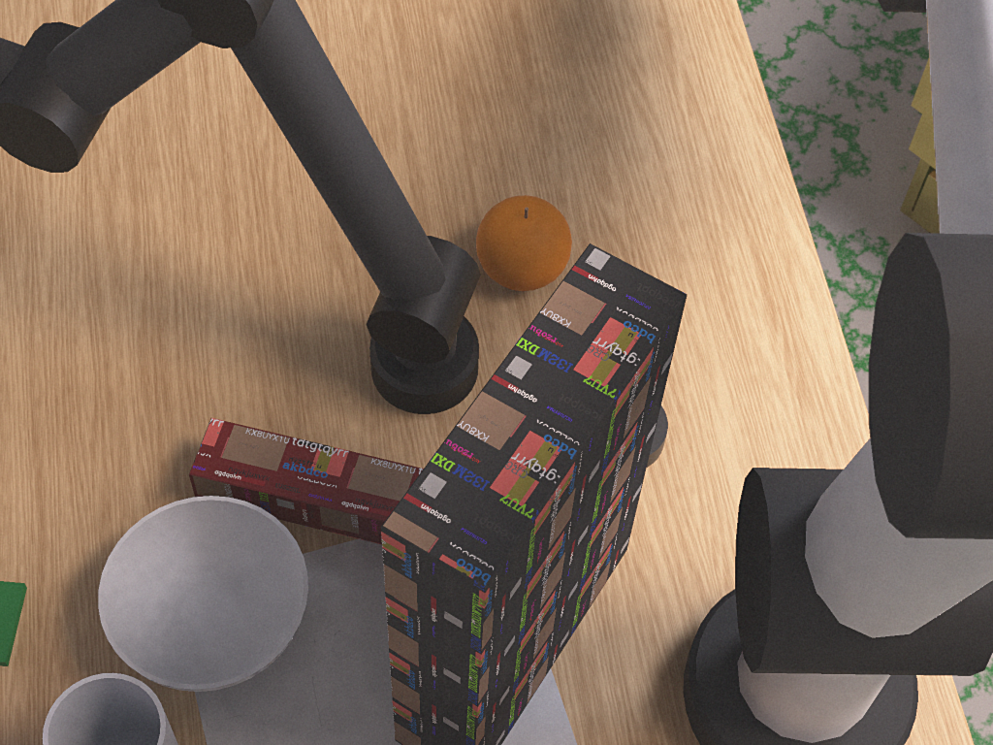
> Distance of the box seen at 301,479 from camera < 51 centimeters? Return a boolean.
false
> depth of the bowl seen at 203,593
108.7 centimeters
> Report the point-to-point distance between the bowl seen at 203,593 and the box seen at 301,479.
9.7 centimeters
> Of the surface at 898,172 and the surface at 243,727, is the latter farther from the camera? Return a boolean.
false
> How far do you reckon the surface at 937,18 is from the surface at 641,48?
53.2 centimeters
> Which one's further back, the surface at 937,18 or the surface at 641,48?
the surface at 641,48
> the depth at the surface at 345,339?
119.5 centimeters
